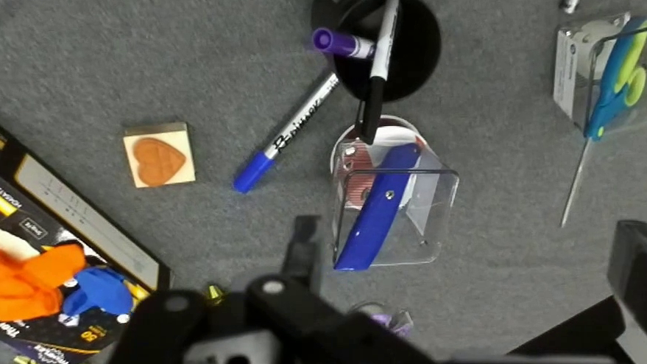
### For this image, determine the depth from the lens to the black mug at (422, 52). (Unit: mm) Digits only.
405

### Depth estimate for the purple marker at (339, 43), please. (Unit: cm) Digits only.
34.5

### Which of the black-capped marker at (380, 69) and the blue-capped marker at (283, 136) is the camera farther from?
blue-capped marker

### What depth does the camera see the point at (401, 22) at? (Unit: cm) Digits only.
42.8

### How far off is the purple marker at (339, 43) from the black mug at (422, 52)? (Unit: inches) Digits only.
3.5

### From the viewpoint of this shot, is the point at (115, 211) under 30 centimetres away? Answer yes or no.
no

